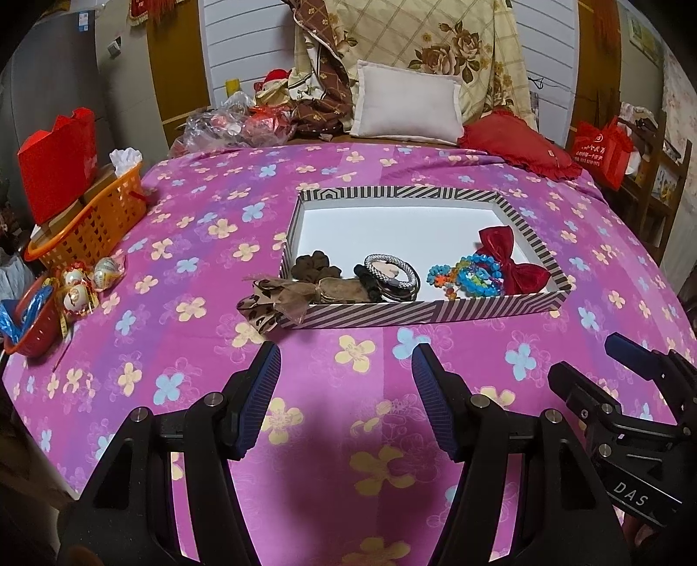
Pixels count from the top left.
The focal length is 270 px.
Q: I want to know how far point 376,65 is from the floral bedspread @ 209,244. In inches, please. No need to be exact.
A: 38 inches.
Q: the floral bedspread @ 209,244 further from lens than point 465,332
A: Yes.
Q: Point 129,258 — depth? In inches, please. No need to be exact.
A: 14 inches.
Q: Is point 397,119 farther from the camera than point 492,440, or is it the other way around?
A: Point 397,119.
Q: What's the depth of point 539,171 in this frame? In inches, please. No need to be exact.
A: 22 inches.
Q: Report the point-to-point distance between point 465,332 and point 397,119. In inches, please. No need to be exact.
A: 32 inches.
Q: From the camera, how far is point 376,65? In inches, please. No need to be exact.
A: 32 inches.
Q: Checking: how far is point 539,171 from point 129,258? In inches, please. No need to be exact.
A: 39 inches.
